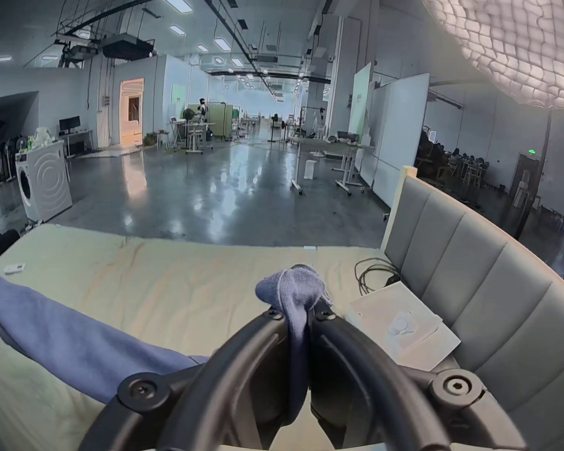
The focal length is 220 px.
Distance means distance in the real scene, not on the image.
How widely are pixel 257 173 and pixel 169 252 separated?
123.39 inches

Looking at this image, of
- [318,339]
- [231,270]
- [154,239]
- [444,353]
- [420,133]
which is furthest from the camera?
[420,133]

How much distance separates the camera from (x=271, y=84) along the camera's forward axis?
5833 millimetres

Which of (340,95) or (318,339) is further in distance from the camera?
(340,95)

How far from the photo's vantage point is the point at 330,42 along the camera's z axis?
479.5 cm

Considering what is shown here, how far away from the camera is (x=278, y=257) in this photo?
0.829 meters

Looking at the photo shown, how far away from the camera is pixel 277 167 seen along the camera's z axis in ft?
13.764

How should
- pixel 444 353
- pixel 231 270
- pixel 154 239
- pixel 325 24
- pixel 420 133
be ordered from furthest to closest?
pixel 325 24 > pixel 420 133 > pixel 154 239 > pixel 231 270 > pixel 444 353

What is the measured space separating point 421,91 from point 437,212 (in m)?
2.130

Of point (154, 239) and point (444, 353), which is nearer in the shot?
point (444, 353)

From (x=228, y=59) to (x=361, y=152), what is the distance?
18.045 feet

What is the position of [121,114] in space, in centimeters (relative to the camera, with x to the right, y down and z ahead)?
(-526.7, -343.9, 510.8)

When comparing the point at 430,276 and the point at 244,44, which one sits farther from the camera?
the point at 244,44

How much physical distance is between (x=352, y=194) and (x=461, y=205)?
2.769m

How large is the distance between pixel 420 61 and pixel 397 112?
15.233 feet

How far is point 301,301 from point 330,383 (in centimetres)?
4.1

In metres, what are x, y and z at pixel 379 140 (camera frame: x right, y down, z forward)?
(1.555, -1.362, 3.048)

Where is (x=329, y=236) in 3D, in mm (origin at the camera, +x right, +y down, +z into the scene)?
(439, 105, 1976)

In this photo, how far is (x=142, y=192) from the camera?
8.599ft

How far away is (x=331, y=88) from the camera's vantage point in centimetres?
478.5

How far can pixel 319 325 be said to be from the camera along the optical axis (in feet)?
0.267

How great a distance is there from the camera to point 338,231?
206.7 centimetres

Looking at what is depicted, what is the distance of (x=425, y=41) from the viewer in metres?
3.849
